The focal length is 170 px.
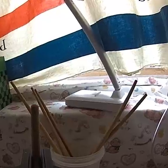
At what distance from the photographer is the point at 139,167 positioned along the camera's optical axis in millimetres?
334

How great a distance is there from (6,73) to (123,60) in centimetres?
30.2

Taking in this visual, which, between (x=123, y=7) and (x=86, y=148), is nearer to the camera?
(x=123, y=7)

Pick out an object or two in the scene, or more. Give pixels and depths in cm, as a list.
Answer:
- white cup (75, 166): 23.0 cm

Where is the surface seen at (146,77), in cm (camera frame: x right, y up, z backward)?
(17.7, 2.2, -44.7)

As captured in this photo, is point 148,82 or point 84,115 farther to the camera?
point 148,82

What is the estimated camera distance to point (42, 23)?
400mm

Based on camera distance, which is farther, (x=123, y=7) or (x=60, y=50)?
(x=60, y=50)

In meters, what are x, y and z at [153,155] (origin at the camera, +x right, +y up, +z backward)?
(0.164, -0.146, -0.324)

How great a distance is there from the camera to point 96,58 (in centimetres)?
39.7

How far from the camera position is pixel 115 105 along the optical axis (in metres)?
0.304

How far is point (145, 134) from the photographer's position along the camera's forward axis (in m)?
0.316

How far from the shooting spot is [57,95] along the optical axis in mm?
426

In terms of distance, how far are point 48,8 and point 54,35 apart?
2.91 inches

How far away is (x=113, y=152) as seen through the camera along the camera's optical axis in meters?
0.330

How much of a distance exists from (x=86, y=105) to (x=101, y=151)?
0.339 feet

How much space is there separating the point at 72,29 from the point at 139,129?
27.0cm

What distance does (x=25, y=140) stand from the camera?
0.330 meters
